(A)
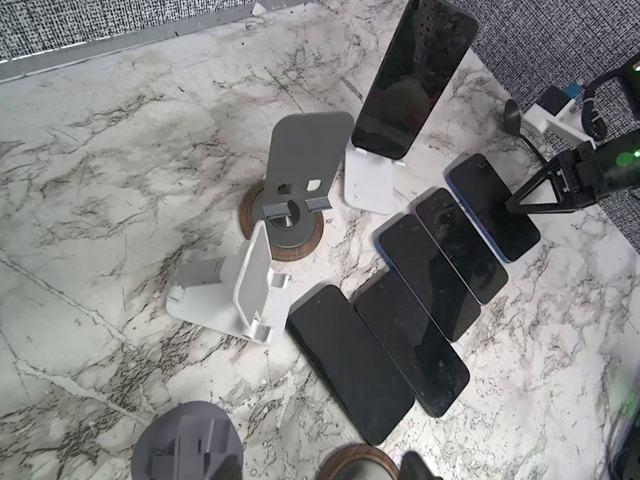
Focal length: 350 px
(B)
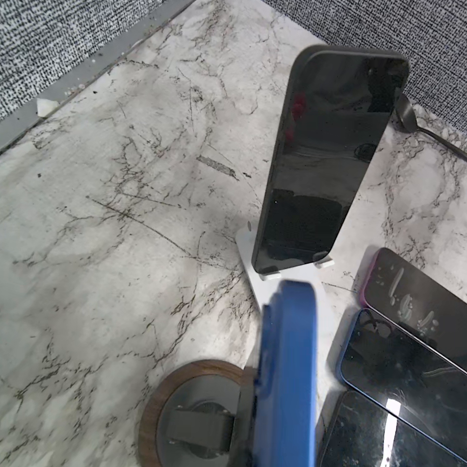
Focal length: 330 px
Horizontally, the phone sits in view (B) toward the right.
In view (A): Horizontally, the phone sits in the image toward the right.
